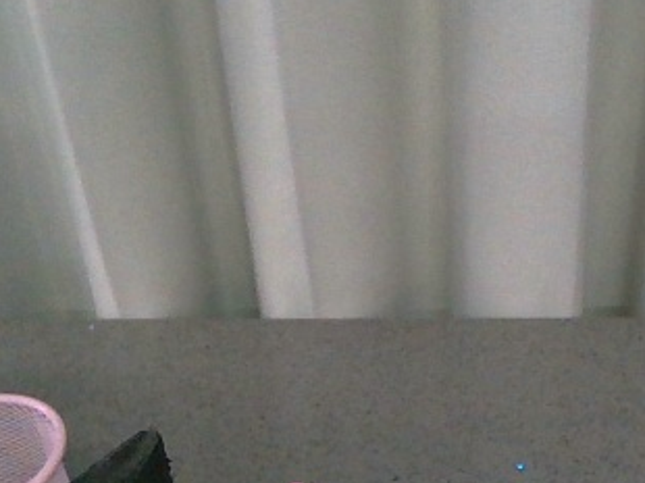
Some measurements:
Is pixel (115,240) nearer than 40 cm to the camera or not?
No.
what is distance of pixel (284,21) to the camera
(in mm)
I'd estimate 541 mm.
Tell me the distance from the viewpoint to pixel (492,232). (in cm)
About 62 cm from the camera.
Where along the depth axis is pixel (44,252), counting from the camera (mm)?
Close to 714 mm.
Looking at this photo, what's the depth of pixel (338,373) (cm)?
59 cm from the camera.
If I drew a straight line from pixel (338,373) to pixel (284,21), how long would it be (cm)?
It comes to 24 cm.
